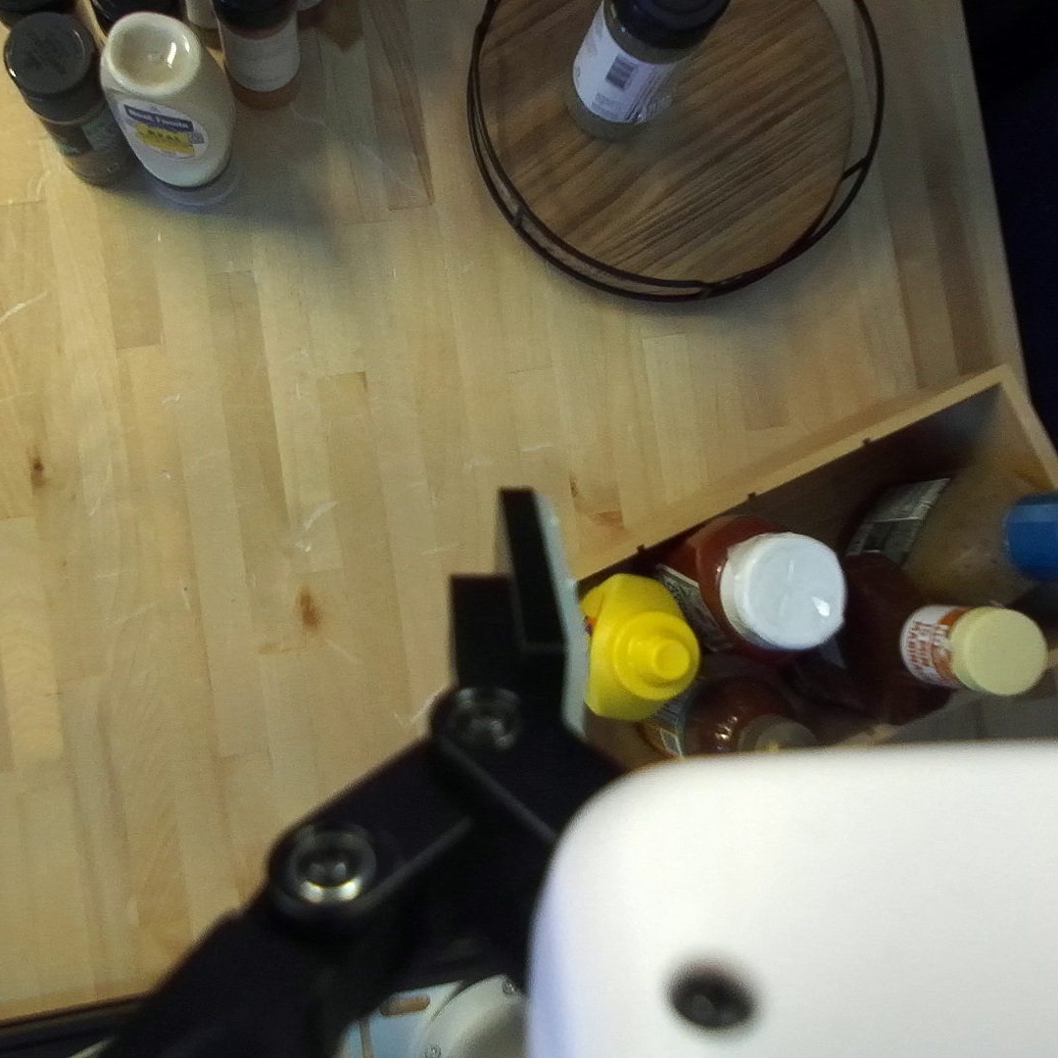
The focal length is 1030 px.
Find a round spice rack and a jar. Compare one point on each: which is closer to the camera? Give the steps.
Round spice rack: pixel (668, 215), depth ≈ 60.0 cm
Jar: pixel (752, 574), depth ≈ 45.6 cm
Compare the depths: 45.6 < 60.0
Closer to the camera: jar
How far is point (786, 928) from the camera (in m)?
0.076
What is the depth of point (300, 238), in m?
0.607
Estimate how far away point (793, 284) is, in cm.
63.2
